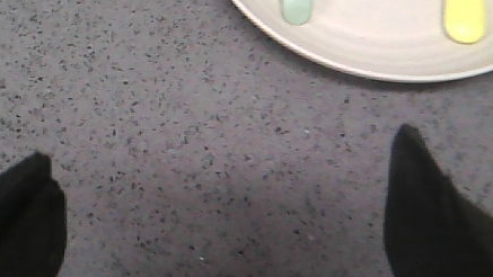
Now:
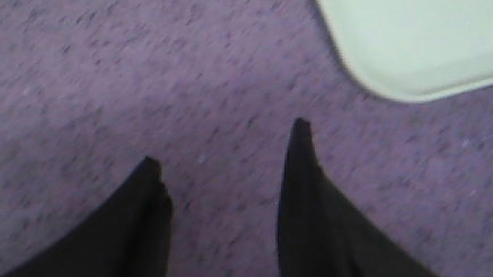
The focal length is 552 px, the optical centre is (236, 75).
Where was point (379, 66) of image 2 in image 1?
out of view
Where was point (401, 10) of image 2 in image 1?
out of view
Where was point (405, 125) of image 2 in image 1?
out of view
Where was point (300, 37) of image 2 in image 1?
out of view
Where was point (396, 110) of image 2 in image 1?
out of view
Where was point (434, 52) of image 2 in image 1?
out of view
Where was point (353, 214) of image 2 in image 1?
on the gripper
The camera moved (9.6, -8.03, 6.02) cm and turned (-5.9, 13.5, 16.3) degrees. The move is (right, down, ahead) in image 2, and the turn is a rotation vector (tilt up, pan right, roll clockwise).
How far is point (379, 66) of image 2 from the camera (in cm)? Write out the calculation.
Match in image 1: out of view, so can't triangulate
Estimated depth ≈ 28.0 cm
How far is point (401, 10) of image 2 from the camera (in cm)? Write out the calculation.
Match in image 1: out of view, so can't triangulate
Estimated depth ≈ 29.4 cm
